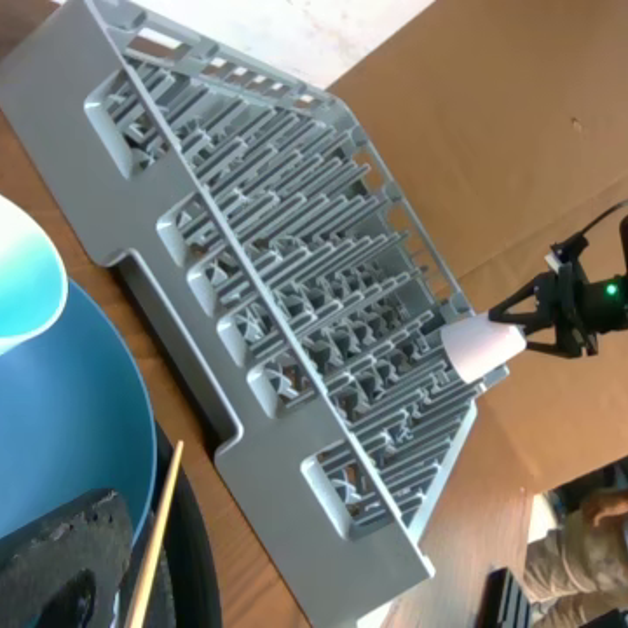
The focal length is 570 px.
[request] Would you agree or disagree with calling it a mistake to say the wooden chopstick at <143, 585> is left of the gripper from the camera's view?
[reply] Disagree.
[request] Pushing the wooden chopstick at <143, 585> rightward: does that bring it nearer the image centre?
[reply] Yes.
